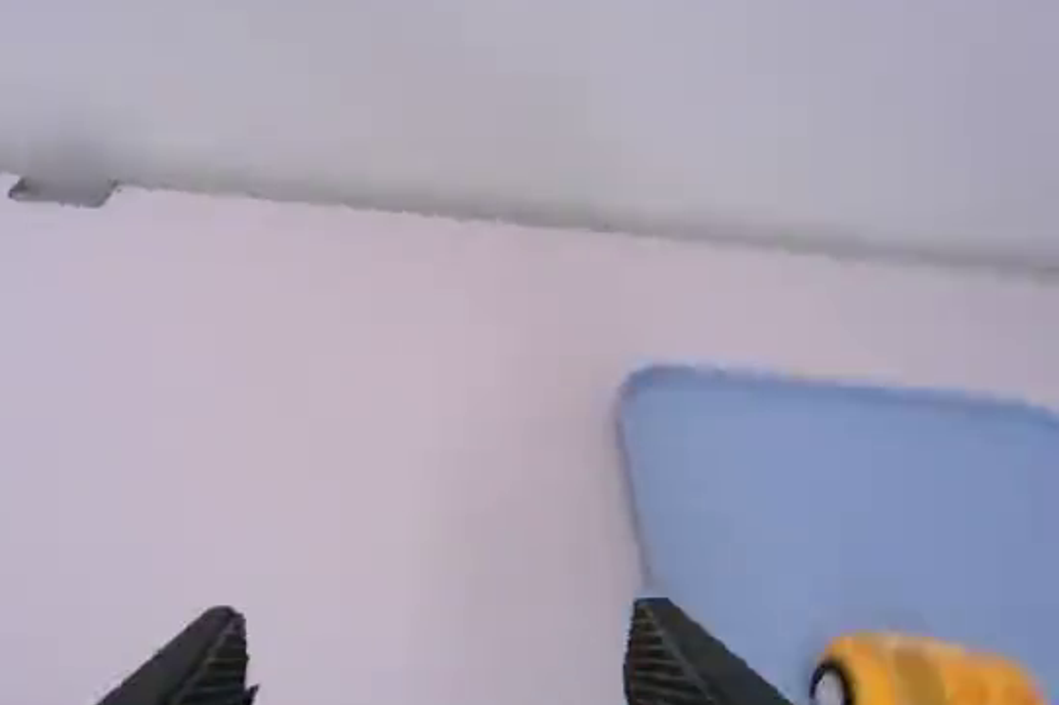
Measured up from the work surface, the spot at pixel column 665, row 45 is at 5 inches.
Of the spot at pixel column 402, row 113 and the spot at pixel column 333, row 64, the spot at pixel column 333, row 64 is higher.
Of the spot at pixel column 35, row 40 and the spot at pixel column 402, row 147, the spot at pixel column 35, row 40 is higher.
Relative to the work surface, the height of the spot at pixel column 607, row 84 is 4 inches.
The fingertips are 8 inches off the work surface.
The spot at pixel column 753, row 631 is 0 inches above the work surface.
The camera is 11 inches above the work surface.
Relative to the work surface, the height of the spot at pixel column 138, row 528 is 0 inches.
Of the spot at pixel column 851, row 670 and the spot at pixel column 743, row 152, the spot at pixel column 851, row 670 is lower.
